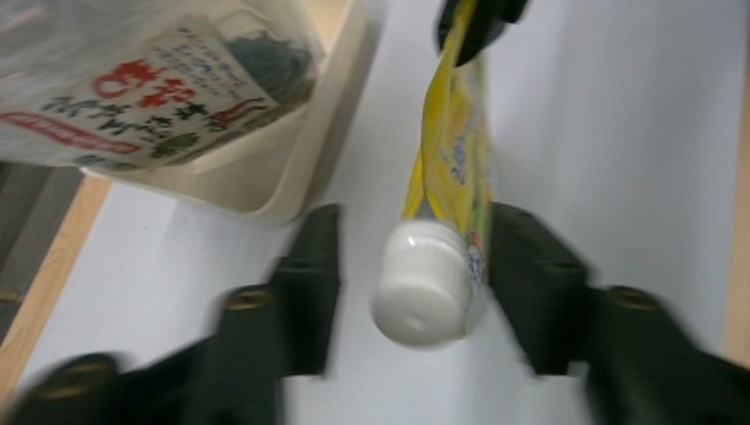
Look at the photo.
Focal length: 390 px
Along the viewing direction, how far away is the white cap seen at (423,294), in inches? Around 2.9 in.
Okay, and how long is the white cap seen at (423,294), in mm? Around 26 mm.
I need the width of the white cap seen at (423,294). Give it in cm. Around 1.8 cm.
